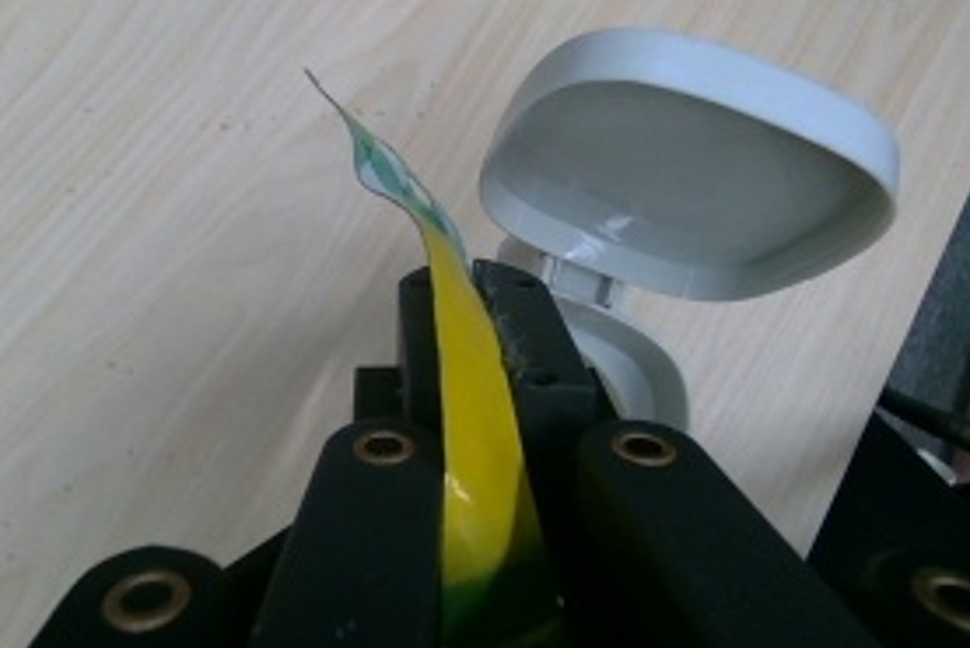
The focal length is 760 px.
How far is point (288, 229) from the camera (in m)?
0.294
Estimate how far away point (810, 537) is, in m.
0.291
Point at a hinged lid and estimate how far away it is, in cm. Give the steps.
Pixel: (684, 166)
Opposite edges: (510, 109), (882, 233)
Apparent size = sqrt((882 - 510)^2 + (233 - 109)^2) = 392 px
Real size ≈ 7.3 cm
Distance from the camera = focal length * real size / apparent size = 760 * 7.3 / 392 = 14.2 cm
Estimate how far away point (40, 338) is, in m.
0.271
